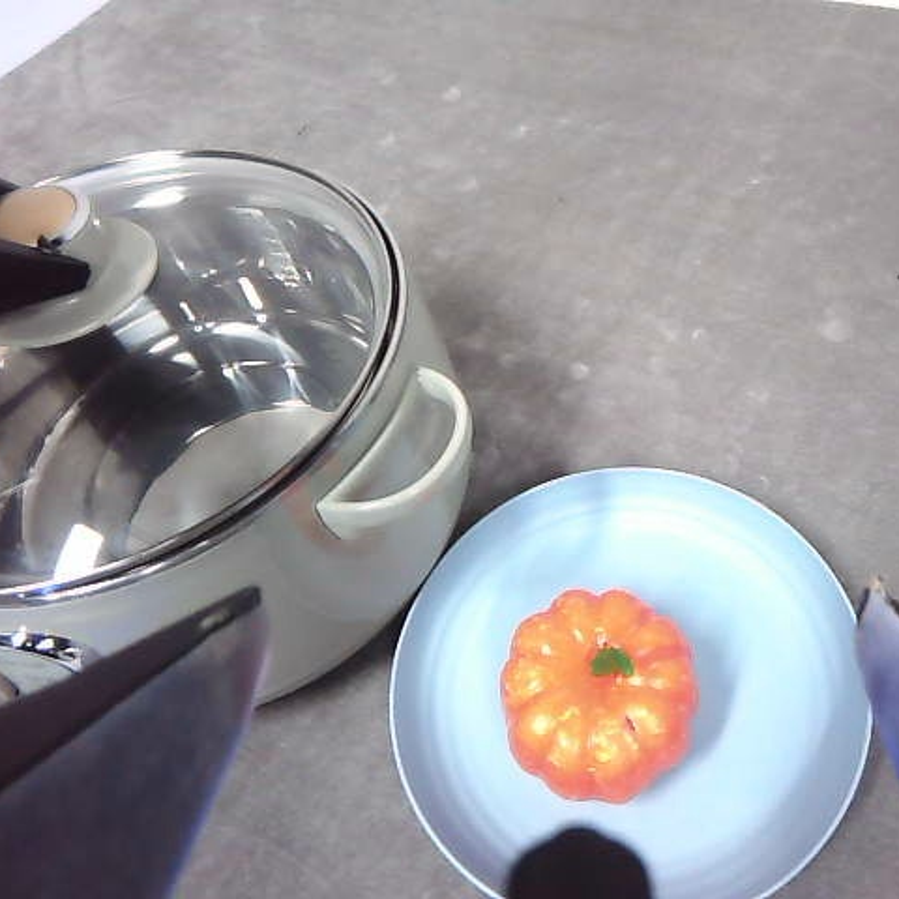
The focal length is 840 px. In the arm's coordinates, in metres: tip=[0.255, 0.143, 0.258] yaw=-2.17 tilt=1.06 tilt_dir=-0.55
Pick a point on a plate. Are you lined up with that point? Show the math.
Plate: pixel (757, 796)
Where the gripper would land if it went straight down: below the picture
Gap right in the picture ≈ 0.059 m
Gap up in the picture ≈ 0.043 m
Picture right, in the arm's axes = (cos(yaw), sin(yaw)) = (cos(-2.17), sin(-2.17)) = (-0.564, -0.826)
Picture up, in the arm's axes = (-sin(yaw), cos(yaw)) = (0.826, -0.564)
Move = gap right × picture right + gap up × picture up = 0.059 × (-0.564, -0.826) + 0.043 × (0.826, -0.564) = (0.002, -0.073) m
Target = tip + move = (0.255, 0.143) + (0.002, -0.073) = (0.257, 0.070) m
Distance to move = √(0.002² + (-0.073)²) = 0.073 m
Lined up (within 0.02 m)? 0.073 ≥ 0.02, so no
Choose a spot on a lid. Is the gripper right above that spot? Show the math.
Lid: pixel (107, 444)
Where the gripper would land if it went straight down: below the picture
Gap right in the picture ≈ -0.248 m
Gap up in the picture ≈ 0.206 m
Picture right, in the arm's axes = (cos(yaw), sin(yaw)) = (cos(-2.17), sin(-2.17)) = (-0.564, -0.826)
Picture up, in the arm's axes = (-sin(yaw), cos(yaw)) = (0.826, -0.564)
Move = gap right × picture right + gap up × picture up = -0.248 × (-0.564, -0.826) + 0.206 × (0.826, -0.564) = (0.310, 0.089) m
Target = tip + move = (0.255, 0.143) + (0.310, 0.089) = (0.565, 0.232) m
Distance to move = √(0.310² + 0.089²) = 0.323 m
Lined up (within 0.02 m)? 0.323 ≥ 0.02, so no
